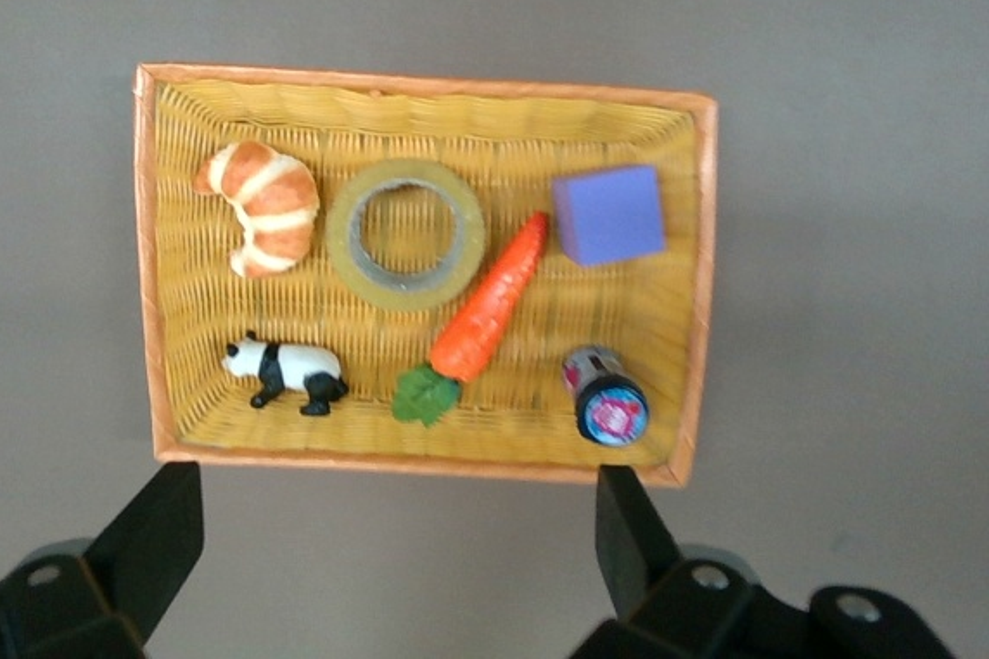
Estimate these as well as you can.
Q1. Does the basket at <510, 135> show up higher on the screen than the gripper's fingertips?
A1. yes

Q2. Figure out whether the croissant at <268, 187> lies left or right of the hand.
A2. left

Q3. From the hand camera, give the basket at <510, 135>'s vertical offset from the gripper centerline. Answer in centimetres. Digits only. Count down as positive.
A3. -12

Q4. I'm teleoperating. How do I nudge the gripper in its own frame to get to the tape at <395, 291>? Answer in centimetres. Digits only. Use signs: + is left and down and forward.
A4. [+2, -1, +32]

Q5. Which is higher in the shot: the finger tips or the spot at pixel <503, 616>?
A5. the finger tips

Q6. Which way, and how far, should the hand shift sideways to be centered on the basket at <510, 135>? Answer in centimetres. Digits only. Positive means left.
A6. -6

